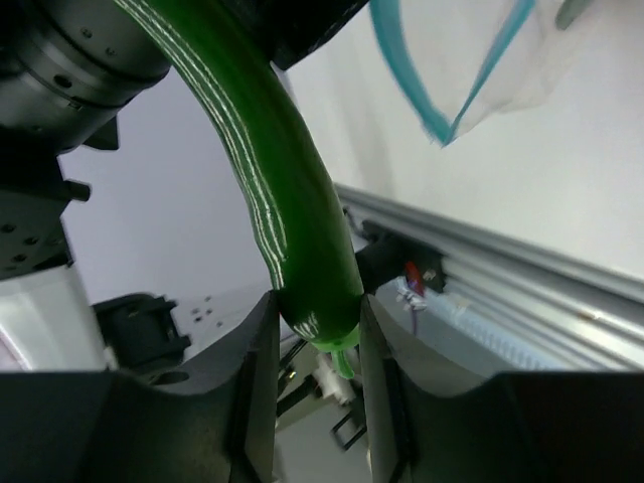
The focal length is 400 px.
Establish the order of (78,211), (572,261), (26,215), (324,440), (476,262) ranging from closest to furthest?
(26,215) → (572,261) → (476,262) → (78,211) → (324,440)

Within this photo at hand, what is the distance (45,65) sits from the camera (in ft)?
0.470

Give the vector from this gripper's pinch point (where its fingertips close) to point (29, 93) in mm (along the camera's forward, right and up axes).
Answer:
(3, -114, 79)

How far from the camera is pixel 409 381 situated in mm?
66

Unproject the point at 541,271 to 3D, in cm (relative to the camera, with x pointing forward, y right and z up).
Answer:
(36.1, 19.9, -2.3)

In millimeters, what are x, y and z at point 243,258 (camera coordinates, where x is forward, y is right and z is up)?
(827, -174, -26)

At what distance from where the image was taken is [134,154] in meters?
0.693

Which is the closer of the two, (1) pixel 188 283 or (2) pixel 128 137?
(2) pixel 128 137

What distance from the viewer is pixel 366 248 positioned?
583 millimetres

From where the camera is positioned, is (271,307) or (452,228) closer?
(271,307)

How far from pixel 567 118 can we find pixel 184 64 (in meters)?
0.272

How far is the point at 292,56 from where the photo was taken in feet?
0.485

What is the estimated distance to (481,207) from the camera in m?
0.399

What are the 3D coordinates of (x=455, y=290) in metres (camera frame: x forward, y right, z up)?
(0.508, 0.167, -0.057)

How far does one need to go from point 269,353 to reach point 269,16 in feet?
0.373

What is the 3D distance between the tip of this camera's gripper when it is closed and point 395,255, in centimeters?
43.3

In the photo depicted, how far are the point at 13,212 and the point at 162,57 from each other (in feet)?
0.342

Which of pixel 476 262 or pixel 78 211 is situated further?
pixel 78 211

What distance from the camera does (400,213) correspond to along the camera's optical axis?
0.560 m

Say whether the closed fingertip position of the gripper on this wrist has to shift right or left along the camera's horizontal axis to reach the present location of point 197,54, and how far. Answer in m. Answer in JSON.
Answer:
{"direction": "left", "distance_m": 0.033}

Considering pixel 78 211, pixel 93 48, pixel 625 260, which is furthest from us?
pixel 78 211

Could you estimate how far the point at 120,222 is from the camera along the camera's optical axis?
2.340 ft

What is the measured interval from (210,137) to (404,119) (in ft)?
1.379

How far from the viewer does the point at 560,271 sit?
340 millimetres

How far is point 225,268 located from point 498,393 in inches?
32.13

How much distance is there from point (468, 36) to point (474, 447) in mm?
359

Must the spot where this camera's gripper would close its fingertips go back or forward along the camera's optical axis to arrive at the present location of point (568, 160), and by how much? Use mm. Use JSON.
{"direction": "forward", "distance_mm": 140}
